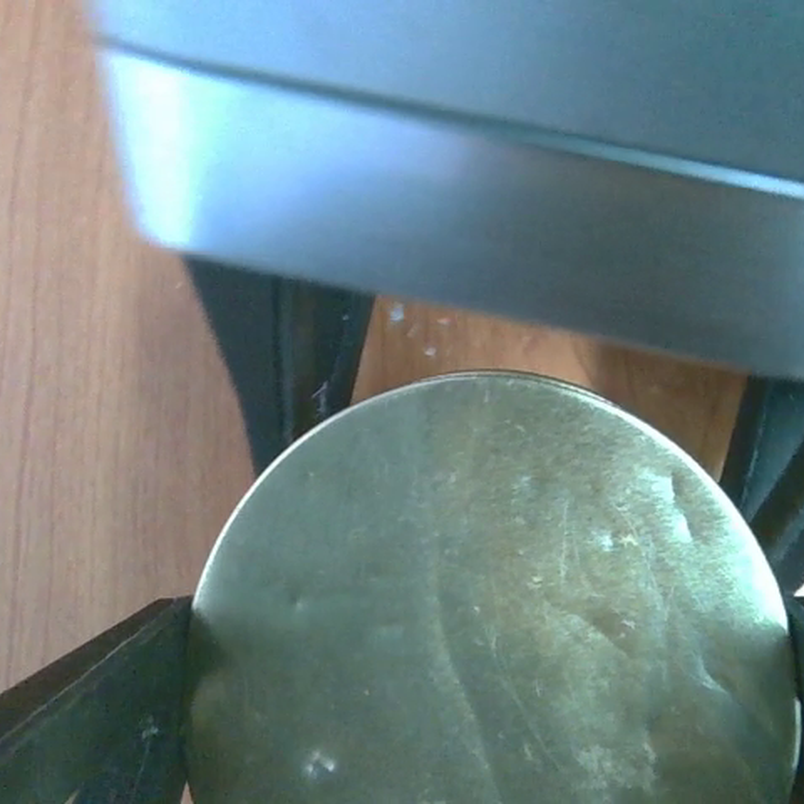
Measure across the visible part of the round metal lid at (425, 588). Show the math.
Physical size ≈ 7.8 cm
Edge pixels: (200, 588), (776, 588)
Size in the image = 776 - 200 = 576 px
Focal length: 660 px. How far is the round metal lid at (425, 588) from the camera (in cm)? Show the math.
Depth = focal length · physical size / size in the image = 660 · 7.8 / 576 = 8.9 cm
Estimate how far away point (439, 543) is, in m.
0.090
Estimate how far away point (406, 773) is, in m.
0.084
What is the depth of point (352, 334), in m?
0.139
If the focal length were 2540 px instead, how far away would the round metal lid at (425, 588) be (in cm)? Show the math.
Depth = focal length · physical size / size in the image = 2540 · 7.8 / 576 = 34.4 cm
